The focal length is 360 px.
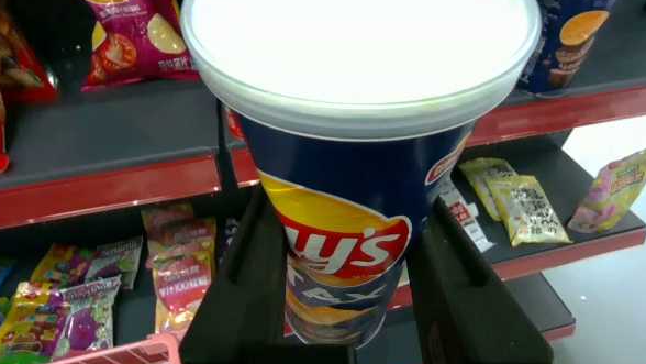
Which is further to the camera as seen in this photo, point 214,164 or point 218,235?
point 218,235

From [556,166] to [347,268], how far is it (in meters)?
1.049

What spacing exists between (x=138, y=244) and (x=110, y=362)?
36.4cm

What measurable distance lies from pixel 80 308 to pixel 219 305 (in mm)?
743

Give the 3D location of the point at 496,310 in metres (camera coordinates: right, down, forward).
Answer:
(0.034, 0.025, 0.070)

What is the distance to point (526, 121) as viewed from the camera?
43.2cm

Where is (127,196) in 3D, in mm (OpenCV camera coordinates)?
(-200, 15, 360)

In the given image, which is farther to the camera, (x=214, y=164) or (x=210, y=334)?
(x=214, y=164)

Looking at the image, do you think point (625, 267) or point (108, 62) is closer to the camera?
point (108, 62)

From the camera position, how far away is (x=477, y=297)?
0.073 m

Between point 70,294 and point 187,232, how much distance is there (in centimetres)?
23.8

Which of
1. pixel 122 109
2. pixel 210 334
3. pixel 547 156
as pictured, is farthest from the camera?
pixel 547 156

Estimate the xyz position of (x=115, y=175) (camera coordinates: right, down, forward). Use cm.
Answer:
(-20.7, -0.6, 35.1)

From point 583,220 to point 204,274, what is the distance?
0.824 m

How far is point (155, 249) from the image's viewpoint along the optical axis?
74.0 centimetres

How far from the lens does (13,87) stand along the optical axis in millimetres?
446

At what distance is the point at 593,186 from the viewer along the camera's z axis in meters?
0.734

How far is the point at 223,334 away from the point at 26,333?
80.1cm

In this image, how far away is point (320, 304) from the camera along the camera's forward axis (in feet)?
0.366

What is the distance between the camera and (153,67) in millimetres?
469

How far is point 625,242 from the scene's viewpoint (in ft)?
2.730

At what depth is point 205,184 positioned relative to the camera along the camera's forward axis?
37.3 cm

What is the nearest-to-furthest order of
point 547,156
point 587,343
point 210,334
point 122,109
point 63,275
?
point 210,334
point 122,109
point 63,275
point 547,156
point 587,343
